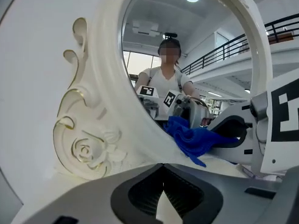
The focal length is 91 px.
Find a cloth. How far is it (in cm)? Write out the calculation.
Pixel: (192, 138)
Opposite edges: (191, 160), (203, 127)
Apparent size = √((203 - 191)² + (160 - 127)²) = 35 px
Actual size ≈ 5.6 cm
Depth = focal length · actual size / apparent size = 91 · 5.6 / 35 = 14.6 cm
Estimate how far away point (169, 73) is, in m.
0.703
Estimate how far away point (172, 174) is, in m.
0.083
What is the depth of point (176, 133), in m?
0.156
